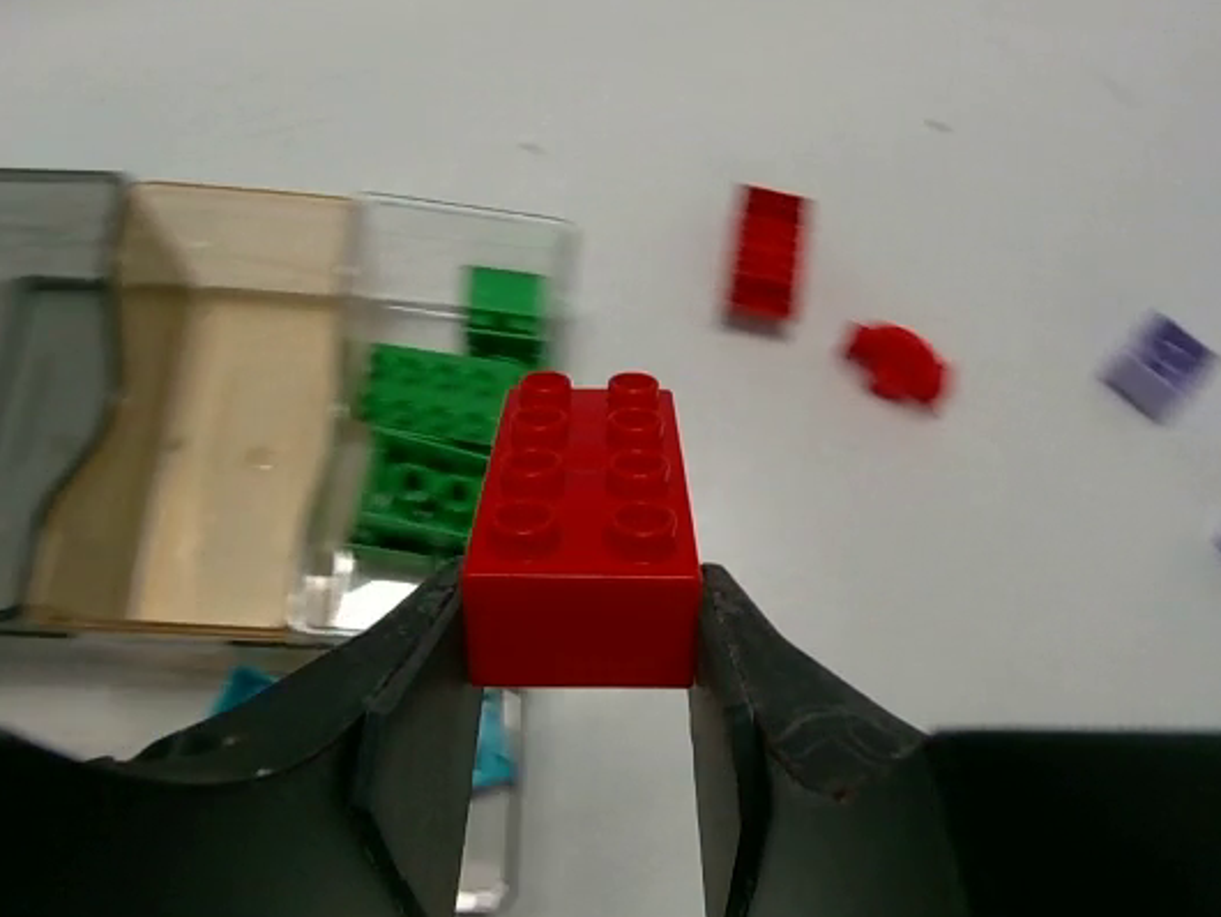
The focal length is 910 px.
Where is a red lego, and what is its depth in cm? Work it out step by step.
Location: (584, 558)
Edges: (473, 529), (692, 529)
Span in the image = 692 - 473 = 219 px
True span ~ 3.1 cm
Depth = focal length * true span / span in the image = 910 * 3.1 / 219 = 12.9 cm
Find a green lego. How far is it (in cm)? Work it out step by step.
Location: (503, 328)
Edges: (468, 317), (544, 317)
Span in the image = 544 - 468 = 76 px
True span ~ 3.0 cm
Depth = focal length * true span / span in the image = 910 * 3.0 / 76 = 35.9 cm
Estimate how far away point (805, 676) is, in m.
0.095
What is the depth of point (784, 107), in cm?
44.9
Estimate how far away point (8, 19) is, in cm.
41.8
